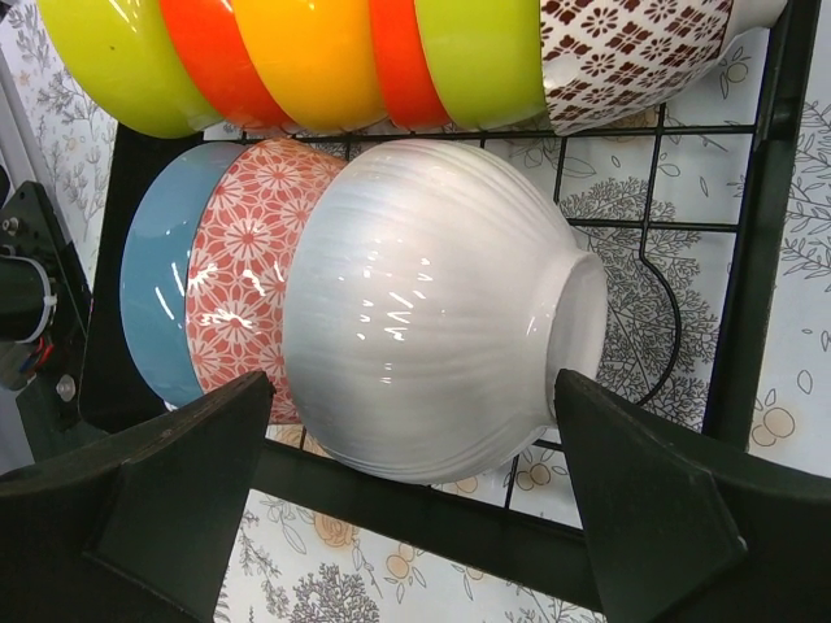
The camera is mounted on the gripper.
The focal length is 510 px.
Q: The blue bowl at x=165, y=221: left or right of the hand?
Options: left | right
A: left
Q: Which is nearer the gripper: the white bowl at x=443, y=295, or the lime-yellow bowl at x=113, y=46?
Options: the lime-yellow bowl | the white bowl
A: the white bowl
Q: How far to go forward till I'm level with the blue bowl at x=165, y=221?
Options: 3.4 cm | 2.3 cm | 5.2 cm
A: 5.2 cm
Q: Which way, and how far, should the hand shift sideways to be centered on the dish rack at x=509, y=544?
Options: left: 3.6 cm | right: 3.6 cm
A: right: 3.6 cm
